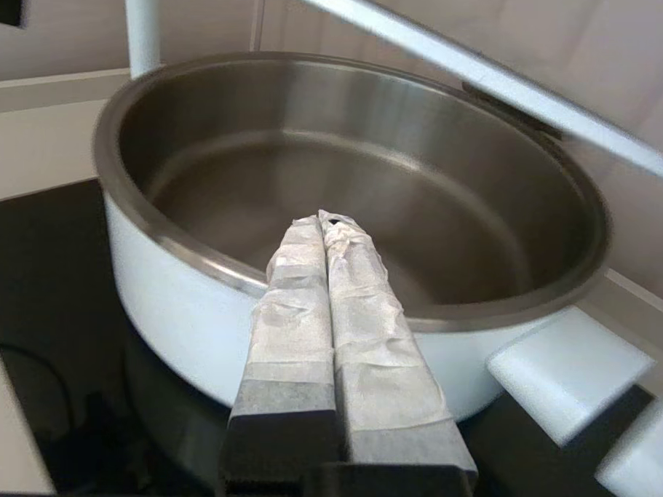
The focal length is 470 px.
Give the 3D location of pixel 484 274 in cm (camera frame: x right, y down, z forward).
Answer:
(10.6, 1.9, 34.1)

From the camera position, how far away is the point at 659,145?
388 millimetres

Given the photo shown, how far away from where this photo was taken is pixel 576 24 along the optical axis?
404 millimetres

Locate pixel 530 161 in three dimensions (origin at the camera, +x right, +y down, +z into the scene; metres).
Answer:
(0.139, -0.061, 0.344)

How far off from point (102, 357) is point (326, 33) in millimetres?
489

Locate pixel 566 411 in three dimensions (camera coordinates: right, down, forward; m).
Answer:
(0.099, 0.069, 0.208)

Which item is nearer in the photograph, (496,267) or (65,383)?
(65,383)

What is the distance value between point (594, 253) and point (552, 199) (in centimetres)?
8.1

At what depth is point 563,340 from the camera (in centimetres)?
22.3

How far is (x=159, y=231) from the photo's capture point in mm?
201

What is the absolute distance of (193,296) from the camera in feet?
0.684

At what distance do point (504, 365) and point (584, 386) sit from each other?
0.104ft

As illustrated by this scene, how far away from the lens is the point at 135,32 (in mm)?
465

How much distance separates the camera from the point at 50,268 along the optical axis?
1.008 ft

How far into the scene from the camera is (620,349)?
22.2cm

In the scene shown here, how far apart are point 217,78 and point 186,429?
0.824 feet

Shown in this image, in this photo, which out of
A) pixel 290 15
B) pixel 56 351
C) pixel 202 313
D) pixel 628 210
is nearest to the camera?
pixel 202 313

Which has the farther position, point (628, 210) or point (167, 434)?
point (628, 210)

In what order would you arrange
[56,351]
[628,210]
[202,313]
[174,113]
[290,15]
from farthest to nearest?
1. [290,15]
2. [628,210]
3. [174,113]
4. [56,351]
5. [202,313]

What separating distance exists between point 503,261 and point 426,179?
0.325 feet

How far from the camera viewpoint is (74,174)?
0.396 metres

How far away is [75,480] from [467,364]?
0.193 metres

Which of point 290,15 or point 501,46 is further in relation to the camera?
point 290,15
